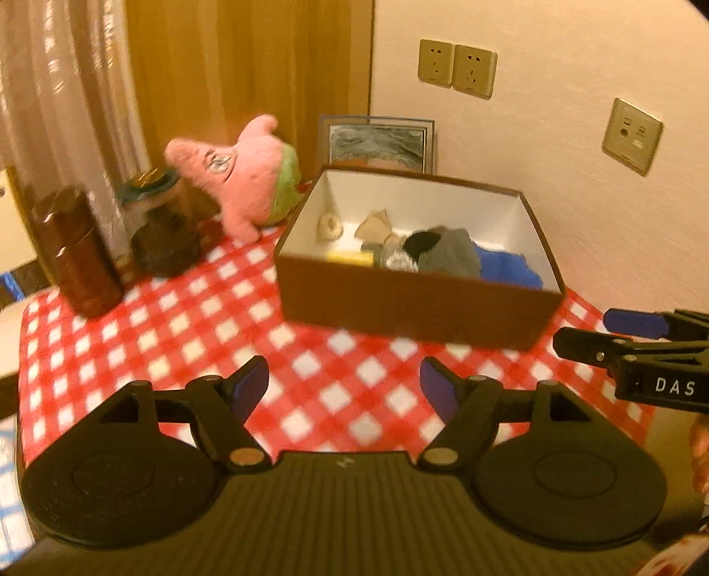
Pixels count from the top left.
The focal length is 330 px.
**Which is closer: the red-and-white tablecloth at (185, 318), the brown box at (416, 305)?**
brown box

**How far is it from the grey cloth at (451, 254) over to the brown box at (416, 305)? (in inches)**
4.5

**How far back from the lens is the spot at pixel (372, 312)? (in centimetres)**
38.5

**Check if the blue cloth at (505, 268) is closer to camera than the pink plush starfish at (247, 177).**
yes

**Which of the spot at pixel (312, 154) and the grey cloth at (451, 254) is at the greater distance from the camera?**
spot at pixel (312, 154)

